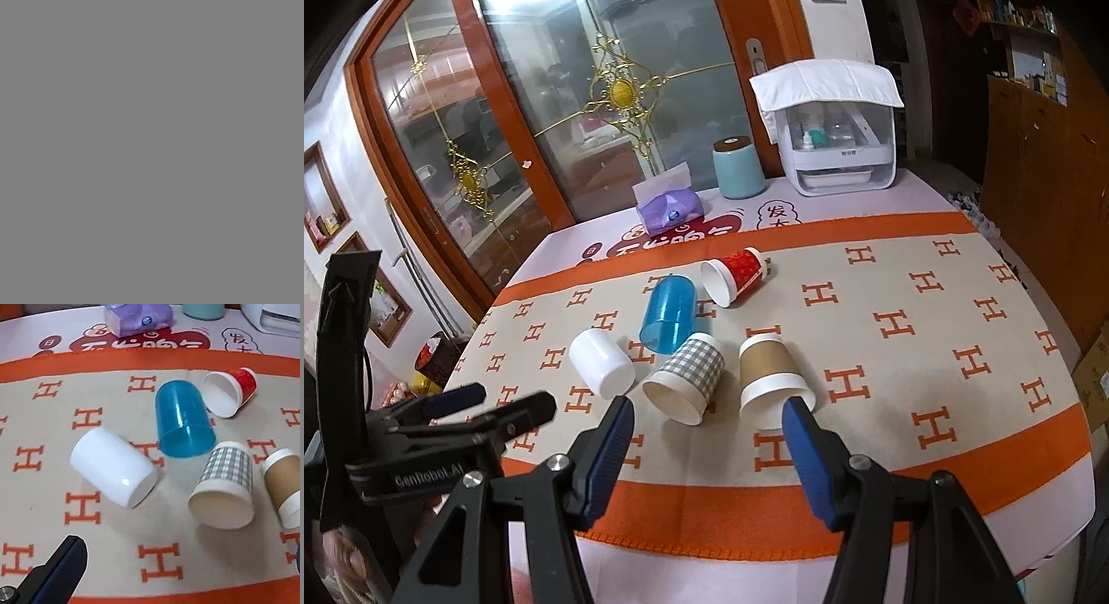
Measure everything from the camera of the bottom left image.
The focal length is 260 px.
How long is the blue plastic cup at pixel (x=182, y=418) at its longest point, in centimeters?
That's around 11.1 centimeters.
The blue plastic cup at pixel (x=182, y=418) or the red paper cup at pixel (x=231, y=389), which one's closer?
The blue plastic cup, by the look of it.
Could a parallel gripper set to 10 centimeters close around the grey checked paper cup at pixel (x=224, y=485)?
Yes
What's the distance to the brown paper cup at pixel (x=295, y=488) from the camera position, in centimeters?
About 28.2 centimeters.
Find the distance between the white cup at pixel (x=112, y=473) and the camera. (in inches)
Estimated at 10.9 inches.
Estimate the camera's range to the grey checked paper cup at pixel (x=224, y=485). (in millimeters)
I'd say 262 millimeters.
